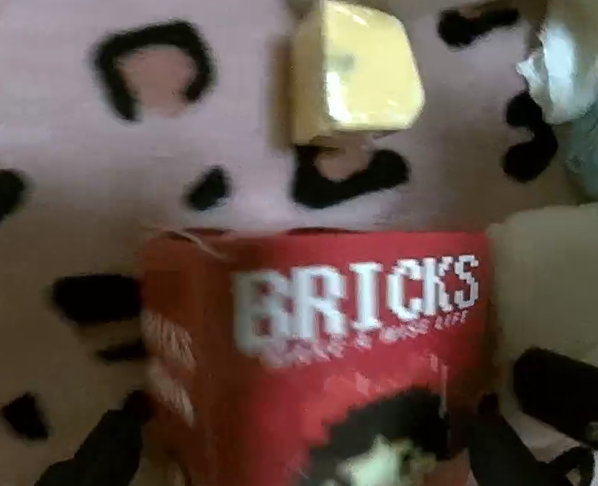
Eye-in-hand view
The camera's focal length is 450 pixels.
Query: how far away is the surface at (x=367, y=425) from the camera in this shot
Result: About 0.083 metres.
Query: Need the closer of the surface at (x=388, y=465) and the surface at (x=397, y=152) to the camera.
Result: The surface at (x=388, y=465).
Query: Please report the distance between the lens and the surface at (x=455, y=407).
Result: About 0.097 metres.
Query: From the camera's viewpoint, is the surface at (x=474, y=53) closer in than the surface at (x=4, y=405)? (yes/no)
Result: No.
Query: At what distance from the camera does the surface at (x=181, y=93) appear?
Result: About 0.111 metres.
